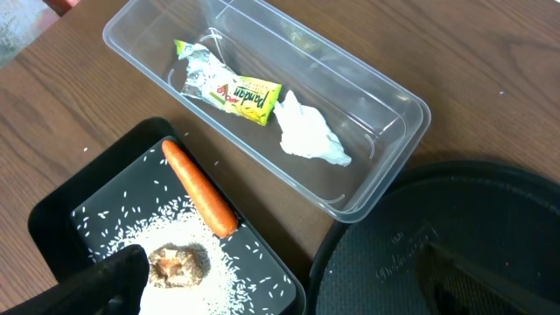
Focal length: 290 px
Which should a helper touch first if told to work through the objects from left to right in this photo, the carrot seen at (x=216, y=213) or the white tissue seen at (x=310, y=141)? The carrot.
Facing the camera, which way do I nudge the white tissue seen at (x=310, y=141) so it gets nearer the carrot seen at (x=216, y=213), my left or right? Right.
